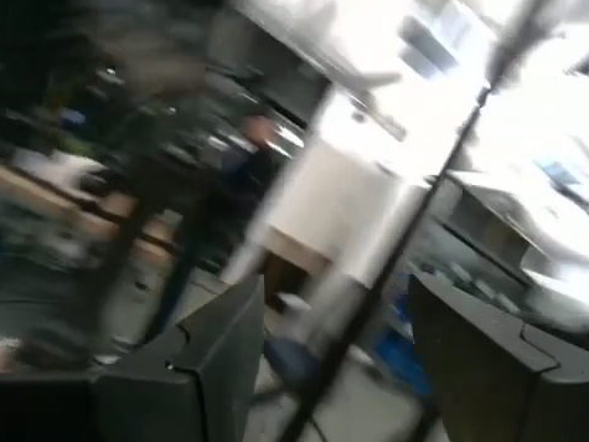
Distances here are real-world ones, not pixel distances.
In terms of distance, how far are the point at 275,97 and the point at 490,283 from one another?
11.418 ft

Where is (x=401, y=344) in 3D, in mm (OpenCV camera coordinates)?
(1277, 1475, 4745)

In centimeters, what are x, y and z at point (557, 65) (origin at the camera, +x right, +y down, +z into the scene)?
(155.7, -92.2, 231.4)

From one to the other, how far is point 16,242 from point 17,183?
1.14m

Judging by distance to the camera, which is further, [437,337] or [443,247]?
[443,247]

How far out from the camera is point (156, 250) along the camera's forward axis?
1805mm

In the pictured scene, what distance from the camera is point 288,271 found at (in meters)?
5.34

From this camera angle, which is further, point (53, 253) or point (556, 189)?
point (556, 189)

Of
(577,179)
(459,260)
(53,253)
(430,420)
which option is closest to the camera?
(430,420)

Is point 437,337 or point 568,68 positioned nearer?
point 437,337

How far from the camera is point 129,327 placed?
2728mm

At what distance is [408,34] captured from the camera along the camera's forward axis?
105.90 inches

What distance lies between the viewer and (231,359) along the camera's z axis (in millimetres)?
71

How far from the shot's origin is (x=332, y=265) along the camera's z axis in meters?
5.22

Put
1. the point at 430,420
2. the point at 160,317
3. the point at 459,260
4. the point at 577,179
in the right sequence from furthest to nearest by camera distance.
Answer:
the point at 459,260, the point at 577,179, the point at 160,317, the point at 430,420

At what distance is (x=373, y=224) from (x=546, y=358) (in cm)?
501.5

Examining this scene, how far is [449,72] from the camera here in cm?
277.7

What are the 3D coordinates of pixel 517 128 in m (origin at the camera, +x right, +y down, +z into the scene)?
(1.621, -0.670, 2.853)

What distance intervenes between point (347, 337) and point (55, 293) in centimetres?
218.4

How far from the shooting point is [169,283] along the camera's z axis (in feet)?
6.90

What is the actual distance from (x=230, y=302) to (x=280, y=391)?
0.58m

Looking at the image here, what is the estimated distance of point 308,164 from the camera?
5.11 metres

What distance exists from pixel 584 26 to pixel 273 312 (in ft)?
13.75
